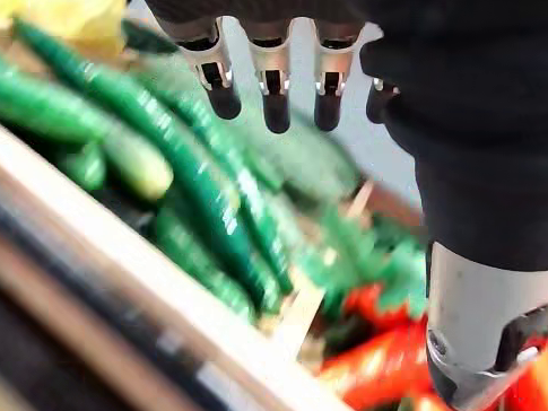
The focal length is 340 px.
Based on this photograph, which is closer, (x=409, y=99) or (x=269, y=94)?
(x=409, y=99)

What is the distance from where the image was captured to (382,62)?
63 millimetres

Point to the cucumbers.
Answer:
(183,171)

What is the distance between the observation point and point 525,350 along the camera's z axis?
0.068m

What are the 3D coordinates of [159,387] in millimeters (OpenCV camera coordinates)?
(-45, 73, 142)

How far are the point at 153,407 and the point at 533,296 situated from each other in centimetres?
14.8

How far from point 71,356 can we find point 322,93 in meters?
0.174

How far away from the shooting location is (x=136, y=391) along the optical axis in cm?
15.0

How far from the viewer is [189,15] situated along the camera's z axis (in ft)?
0.331

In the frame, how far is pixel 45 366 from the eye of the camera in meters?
0.168

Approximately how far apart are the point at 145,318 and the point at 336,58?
0.138 m

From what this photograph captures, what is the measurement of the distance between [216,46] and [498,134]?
0.385 ft

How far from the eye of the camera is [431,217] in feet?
0.221

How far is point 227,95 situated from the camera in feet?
0.538

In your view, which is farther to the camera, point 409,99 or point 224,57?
point 224,57

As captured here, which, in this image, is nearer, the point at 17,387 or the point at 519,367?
the point at 519,367

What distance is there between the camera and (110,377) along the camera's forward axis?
0.156 m

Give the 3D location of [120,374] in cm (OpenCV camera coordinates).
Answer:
(-6.4, 7.1, 15.2)
